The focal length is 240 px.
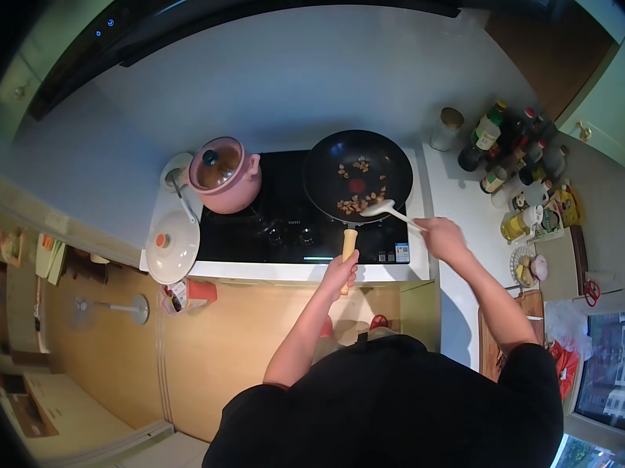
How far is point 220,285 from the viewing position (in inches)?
61.90

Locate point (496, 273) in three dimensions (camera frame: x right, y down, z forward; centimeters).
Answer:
(59.7, 12.4, 61.3)

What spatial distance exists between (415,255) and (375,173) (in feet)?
0.980

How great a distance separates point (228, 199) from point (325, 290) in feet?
1.334

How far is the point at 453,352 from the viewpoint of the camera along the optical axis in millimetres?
559

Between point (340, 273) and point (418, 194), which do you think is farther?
point (418, 194)

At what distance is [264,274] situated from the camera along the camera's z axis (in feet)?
2.649

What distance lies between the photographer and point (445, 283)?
0.625 meters

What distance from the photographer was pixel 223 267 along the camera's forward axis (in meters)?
0.818

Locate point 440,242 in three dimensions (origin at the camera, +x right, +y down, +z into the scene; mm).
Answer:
(235, 15, 402)

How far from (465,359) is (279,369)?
544 mm

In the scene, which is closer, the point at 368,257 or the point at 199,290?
the point at 368,257

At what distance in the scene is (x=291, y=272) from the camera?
31.25 inches

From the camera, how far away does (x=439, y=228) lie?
417 millimetres

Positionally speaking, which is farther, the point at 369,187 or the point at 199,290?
the point at 199,290

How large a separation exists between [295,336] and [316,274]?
1.086ft

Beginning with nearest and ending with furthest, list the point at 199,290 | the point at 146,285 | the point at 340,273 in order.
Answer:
the point at 340,273 → the point at 199,290 → the point at 146,285

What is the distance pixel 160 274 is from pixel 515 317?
3.678 feet

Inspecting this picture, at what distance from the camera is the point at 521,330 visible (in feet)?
0.930

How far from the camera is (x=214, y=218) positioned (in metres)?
0.857

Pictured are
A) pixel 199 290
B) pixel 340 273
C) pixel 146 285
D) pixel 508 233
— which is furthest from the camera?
pixel 146 285

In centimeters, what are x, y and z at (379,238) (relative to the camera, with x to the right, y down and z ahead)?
(23.4, 1.5, 82.1)

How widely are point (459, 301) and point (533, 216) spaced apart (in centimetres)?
34.6
